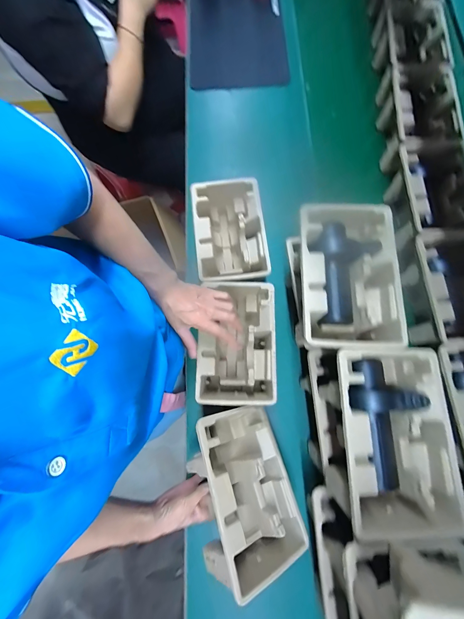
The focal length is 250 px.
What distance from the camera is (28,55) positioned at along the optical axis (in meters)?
0.59

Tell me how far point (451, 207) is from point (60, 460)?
76.4 cm

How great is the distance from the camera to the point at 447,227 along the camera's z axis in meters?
0.52

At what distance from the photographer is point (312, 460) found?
478 mm

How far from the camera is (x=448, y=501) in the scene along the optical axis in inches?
12.61

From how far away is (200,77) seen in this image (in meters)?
0.87

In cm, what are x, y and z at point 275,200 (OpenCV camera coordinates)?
(15.2, -37.6, 85.6)

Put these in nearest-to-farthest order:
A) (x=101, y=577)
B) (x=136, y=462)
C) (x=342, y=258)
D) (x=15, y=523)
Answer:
(x=15, y=523)
(x=342, y=258)
(x=101, y=577)
(x=136, y=462)

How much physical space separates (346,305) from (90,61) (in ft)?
2.68

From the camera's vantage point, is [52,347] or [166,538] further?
[166,538]

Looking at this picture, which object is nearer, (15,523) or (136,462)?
(15,523)

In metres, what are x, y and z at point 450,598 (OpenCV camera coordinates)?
(0.180, 0.237, 0.204)

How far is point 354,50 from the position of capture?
0.82 m

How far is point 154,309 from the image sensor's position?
1.255ft

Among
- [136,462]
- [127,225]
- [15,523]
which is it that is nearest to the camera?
[15,523]

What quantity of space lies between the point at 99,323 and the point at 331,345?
0.958ft

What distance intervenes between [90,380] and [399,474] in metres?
0.40

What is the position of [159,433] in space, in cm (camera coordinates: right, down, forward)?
(-14.9, 25.4, 50.7)

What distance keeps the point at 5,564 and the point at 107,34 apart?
0.98m

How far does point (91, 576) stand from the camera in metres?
0.82

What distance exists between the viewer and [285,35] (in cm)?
79.7

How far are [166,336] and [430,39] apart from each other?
982mm

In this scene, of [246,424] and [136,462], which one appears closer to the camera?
[246,424]
